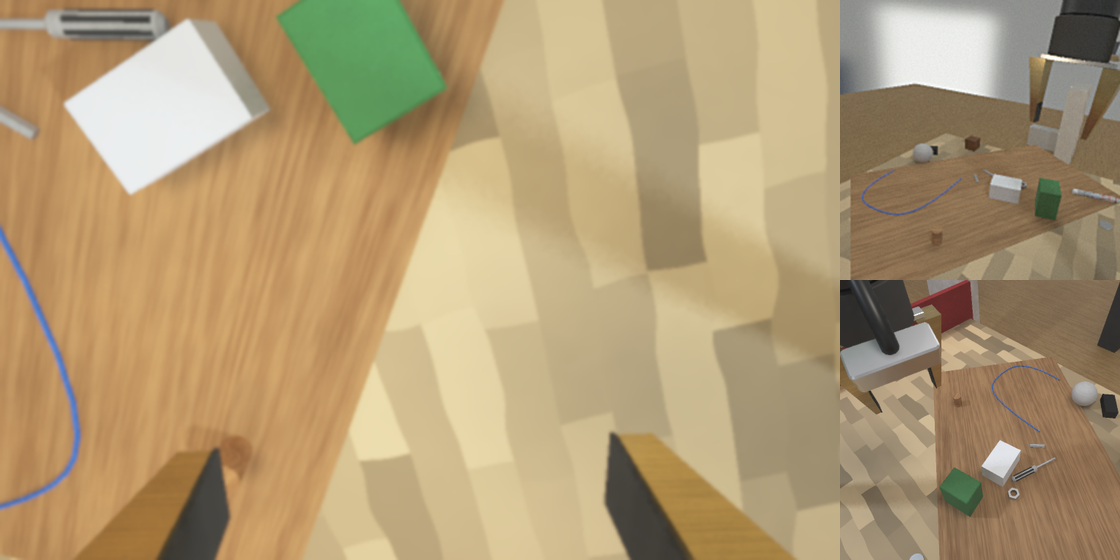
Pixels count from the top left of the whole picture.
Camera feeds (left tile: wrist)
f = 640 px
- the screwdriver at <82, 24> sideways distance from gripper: Left by 15.0 centimeters
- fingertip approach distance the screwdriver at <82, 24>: 21.2 centimeters
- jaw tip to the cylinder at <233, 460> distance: 26.6 centimeters
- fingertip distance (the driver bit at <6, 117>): 30.2 centimeters
